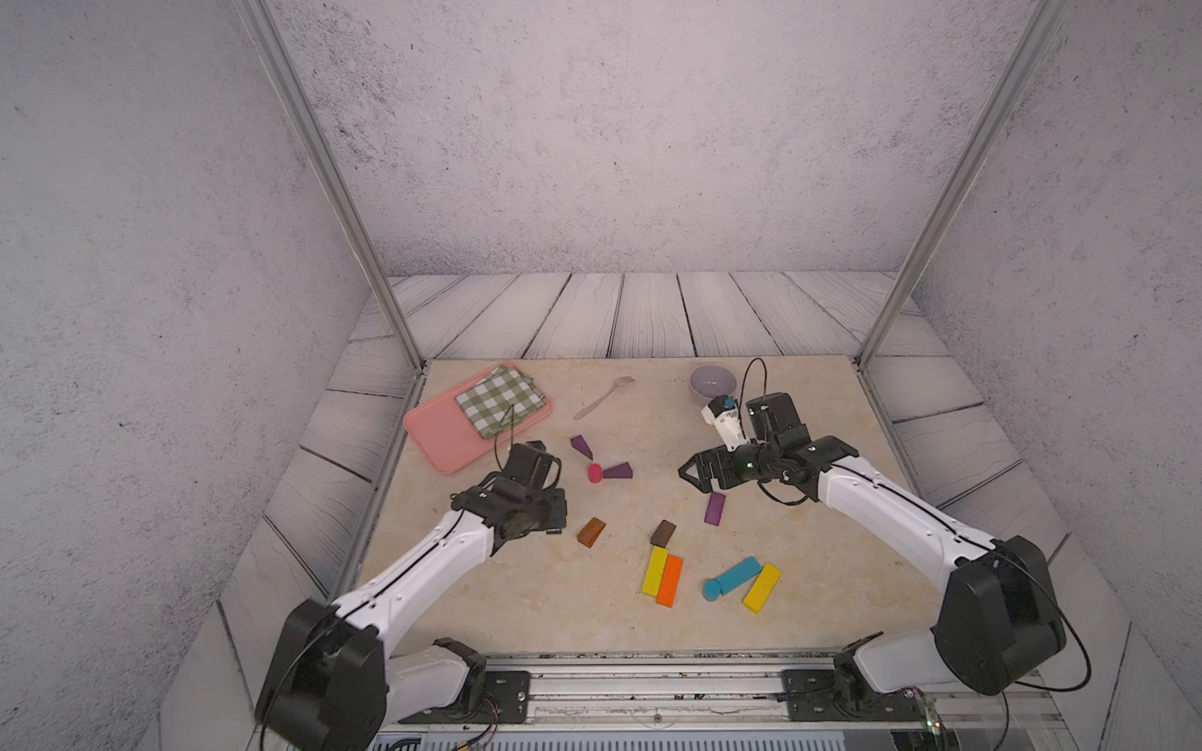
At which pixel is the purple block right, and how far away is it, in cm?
(717, 502), 95.9 cm
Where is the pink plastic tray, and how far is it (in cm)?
(500, 402), 113.9 cm
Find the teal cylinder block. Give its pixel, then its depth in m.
(750, 567), 0.886 m
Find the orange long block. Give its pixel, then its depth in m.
(668, 587), 0.856 m
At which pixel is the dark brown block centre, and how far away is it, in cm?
(664, 530), 92.9 cm
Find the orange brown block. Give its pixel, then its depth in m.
(589, 536), 0.911 m
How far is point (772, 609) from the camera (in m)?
0.836
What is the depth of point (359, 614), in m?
0.439
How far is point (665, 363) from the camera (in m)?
1.240
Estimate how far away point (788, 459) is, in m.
0.628
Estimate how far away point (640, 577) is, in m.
0.870
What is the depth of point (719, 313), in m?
1.172
